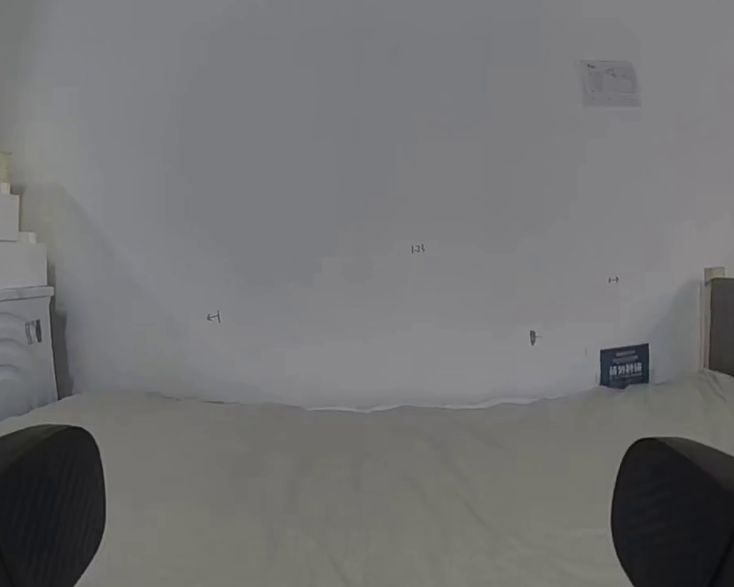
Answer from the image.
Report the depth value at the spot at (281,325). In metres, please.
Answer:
1.372m.
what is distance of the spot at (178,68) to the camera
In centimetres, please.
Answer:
It's about 135.2cm away.
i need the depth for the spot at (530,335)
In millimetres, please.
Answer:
Estimated at 1311mm.
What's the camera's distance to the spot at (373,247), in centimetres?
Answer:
133.5cm.
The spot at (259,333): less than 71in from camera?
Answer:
Yes
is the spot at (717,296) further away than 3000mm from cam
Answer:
No
